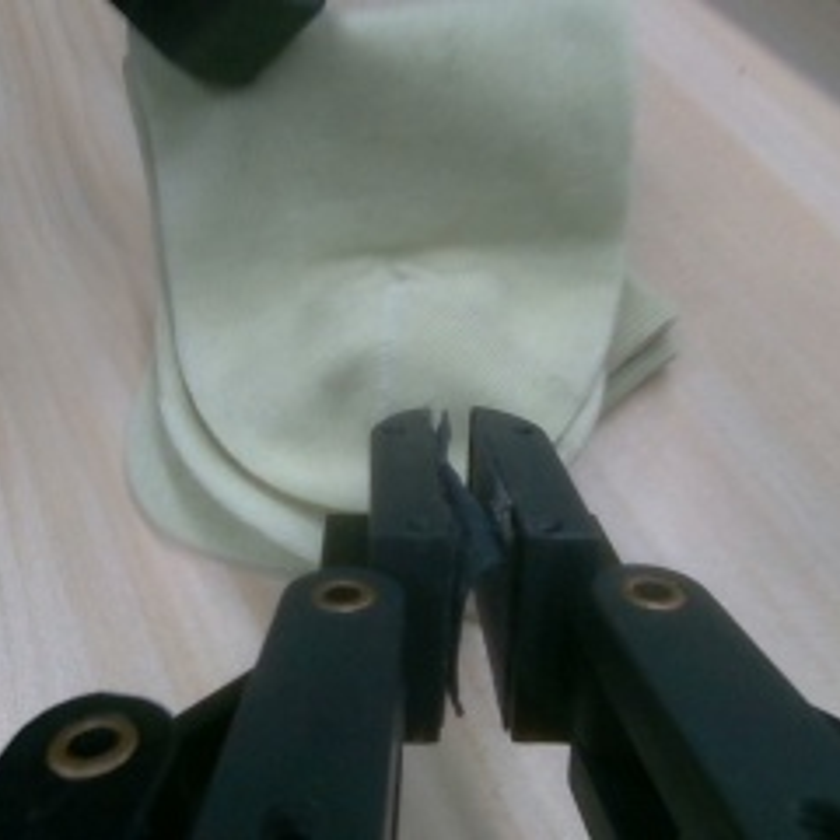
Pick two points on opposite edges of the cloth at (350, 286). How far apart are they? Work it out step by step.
Actual size ~ 7.0 cm
Endpoints: (166, 301), (623, 266)
Apparent size = sqrt((623 - 166)**2 + (301 - 266)**2) = 458 px
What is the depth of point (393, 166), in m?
0.102
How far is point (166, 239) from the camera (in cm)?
10.9
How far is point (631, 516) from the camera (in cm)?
13.2
